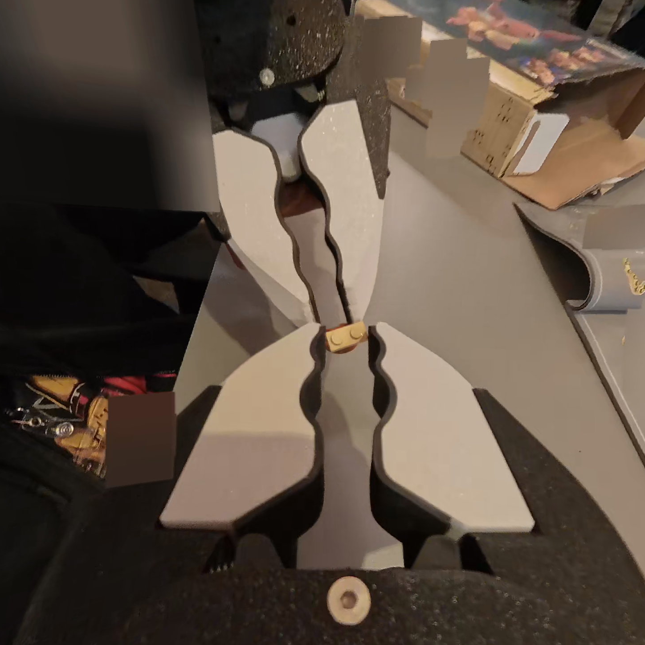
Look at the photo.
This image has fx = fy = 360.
For the point at x=422, y=204 versus the point at x=254, y=132, closer to the camera is the point at x=254, y=132.
The point at x=108, y=547 has a depth from the camera of 5.9 centimeters.
Measured from the camera, the point at x=378, y=116 is 15.4 centimeters away.
Along the camera's viewing axis, the point at x=321, y=553 is 18.3 centimeters out.
distance from the point at x=356, y=551 to the point at x=108, y=547 is roughly 16.2 centimeters
The distance between the lens and the point at x=614, y=511 is 20.0 centimeters.
In this image, the depth of the point at x=356, y=551 is roughly 18.4 centimeters.
